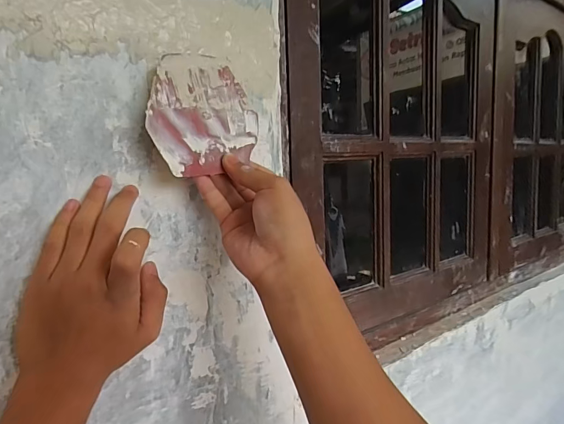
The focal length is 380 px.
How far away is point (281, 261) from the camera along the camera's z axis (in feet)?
0.915

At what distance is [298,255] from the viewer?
10.97 inches

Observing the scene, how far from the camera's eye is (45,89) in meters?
0.279

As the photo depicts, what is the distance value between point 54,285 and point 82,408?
0.087 metres

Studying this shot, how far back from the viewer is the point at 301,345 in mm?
269

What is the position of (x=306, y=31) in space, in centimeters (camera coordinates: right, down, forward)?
(3.0, -21.8, 45.8)

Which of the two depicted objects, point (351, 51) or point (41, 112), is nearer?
point (41, 112)

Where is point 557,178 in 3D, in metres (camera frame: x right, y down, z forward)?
(0.695, -0.084, 0.956)

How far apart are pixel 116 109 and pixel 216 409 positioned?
0.303 meters

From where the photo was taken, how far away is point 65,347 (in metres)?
0.265

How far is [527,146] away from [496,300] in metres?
0.347

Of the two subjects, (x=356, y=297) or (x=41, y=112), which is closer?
(x=41, y=112)

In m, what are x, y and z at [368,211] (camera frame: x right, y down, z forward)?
(0.131, 0.000, 0.571)

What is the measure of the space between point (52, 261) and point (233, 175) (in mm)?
148

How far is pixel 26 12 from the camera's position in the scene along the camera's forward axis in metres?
0.267

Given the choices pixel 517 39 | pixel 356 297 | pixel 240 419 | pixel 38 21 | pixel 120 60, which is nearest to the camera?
pixel 38 21

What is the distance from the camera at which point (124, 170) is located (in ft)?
1.042

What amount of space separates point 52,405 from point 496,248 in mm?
786

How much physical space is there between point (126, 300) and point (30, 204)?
0.328 ft

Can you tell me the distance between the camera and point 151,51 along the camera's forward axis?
322mm

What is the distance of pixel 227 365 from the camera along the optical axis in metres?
0.390

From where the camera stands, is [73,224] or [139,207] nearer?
[73,224]

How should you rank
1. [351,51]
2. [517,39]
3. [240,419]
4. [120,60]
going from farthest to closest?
[517,39] > [351,51] > [240,419] > [120,60]
